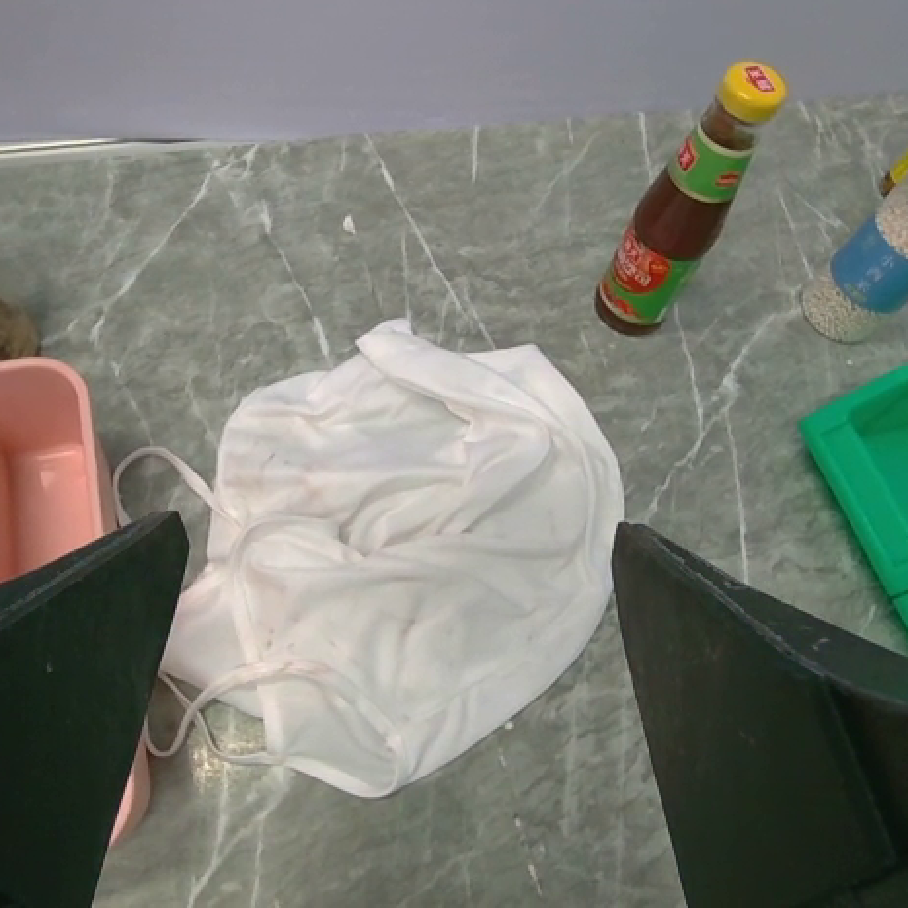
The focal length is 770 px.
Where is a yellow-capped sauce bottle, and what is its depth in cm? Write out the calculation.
Position in the image: (679, 217)
Opposite edges: (609, 324), (775, 72)
Apparent span = sqrt((775 - 609)**2 + (324 - 72)**2) = 302 px
Physical span ~ 18.7 cm
Distance from the camera = focal length * physical span / apparent span = 770 * 18.7 / 302 = 47.7 cm
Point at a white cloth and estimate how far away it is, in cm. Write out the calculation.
Position in the image: (406, 577)
Opposite edges: (166, 673), (607, 443)
Apparent span = sqrt((607 - 166)**2 + (673 - 443)**2) = 497 px
Physical span ~ 28.5 cm
Distance from the camera = focal length * physical span / apparent span = 770 * 28.5 / 497 = 44.2 cm
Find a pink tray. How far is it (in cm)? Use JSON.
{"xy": [37, 499], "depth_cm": 43.1}
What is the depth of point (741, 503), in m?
0.490
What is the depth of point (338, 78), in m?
0.563
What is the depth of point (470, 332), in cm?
52.4
